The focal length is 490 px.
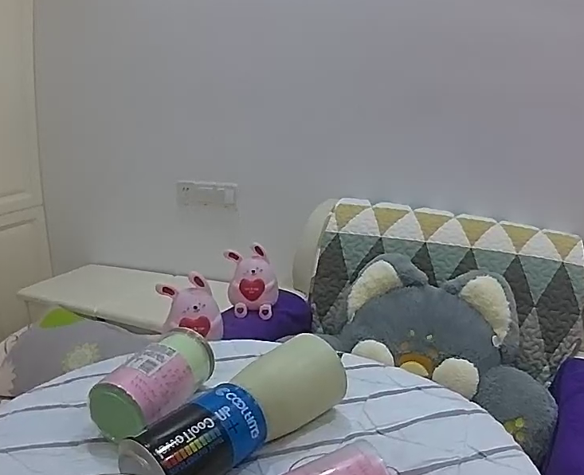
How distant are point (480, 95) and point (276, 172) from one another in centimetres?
63.1

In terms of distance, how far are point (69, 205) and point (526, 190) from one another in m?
1.724

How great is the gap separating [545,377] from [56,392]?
0.936 metres

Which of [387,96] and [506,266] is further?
[387,96]

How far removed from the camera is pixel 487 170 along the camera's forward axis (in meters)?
1.173

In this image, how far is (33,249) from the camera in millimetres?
2008

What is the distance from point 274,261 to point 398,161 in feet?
1.667

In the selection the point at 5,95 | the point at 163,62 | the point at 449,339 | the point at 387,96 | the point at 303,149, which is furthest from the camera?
the point at 5,95

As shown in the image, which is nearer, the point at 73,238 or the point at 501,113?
the point at 501,113

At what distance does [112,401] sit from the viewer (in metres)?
0.384

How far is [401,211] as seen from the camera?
1234mm

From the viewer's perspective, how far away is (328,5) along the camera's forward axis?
1.276 metres

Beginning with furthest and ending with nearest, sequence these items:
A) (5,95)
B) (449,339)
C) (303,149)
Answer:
1. (5,95)
2. (303,149)
3. (449,339)

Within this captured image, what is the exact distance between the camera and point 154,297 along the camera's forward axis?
1.515 metres

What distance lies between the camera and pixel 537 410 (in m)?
0.754

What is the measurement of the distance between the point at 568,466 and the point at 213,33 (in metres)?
1.461

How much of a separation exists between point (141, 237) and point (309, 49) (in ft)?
3.061

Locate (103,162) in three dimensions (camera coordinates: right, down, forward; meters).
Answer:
(-0.713, -0.319, 1.808)

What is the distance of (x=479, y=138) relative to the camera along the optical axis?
1.167 meters

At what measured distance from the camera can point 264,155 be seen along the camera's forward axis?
1.475 m

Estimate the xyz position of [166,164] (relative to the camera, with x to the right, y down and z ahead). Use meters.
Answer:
(-0.423, -0.264, 1.660)

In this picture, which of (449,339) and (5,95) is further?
(5,95)

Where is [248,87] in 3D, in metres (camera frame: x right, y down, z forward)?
(-0.124, -0.463, 1.449)
